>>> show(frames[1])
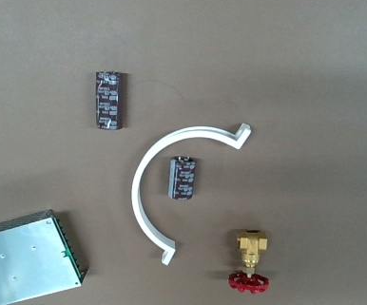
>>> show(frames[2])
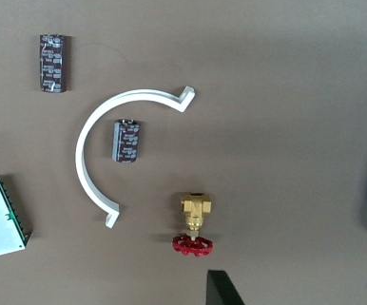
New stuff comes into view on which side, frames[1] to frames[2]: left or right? right
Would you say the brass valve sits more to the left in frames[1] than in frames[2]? no
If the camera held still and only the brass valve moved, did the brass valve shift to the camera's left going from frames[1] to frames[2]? yes
